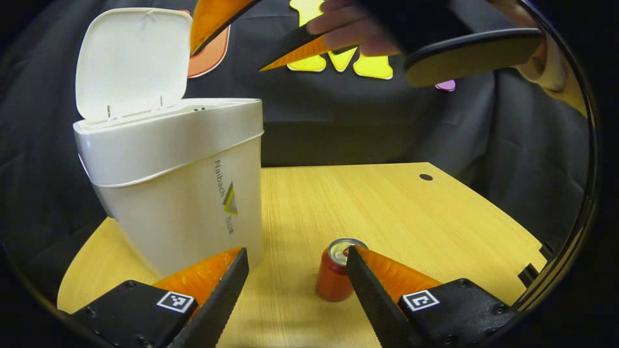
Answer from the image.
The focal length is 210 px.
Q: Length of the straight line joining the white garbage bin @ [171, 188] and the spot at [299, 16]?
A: I get 0.619 meters.
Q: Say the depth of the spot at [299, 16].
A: Looks like 0.439 meters.
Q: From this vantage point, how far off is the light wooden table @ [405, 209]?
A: Roughly 0.496 meters.
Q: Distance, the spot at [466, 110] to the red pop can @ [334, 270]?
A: 0.949 meters
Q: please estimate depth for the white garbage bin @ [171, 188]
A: Close to 0.135 meters.
